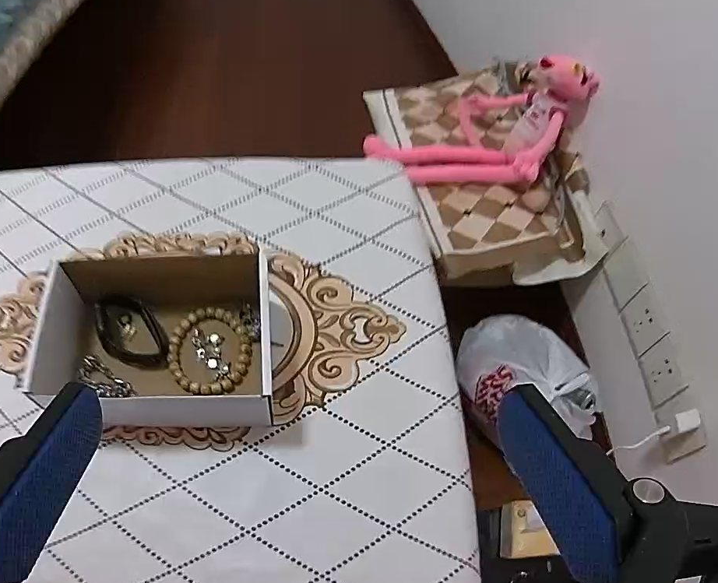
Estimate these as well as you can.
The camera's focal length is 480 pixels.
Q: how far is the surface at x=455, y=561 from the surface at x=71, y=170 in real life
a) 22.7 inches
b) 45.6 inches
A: a
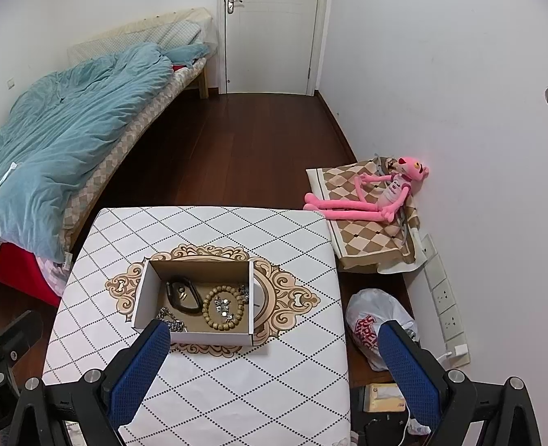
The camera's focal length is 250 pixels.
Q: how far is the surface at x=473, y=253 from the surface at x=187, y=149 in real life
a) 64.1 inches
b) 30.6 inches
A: a
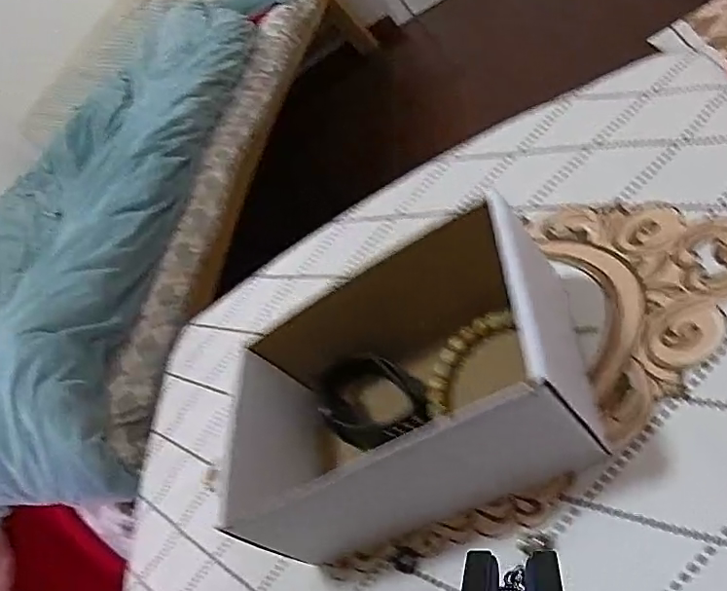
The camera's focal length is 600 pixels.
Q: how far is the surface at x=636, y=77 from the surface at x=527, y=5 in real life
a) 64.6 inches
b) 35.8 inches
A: a
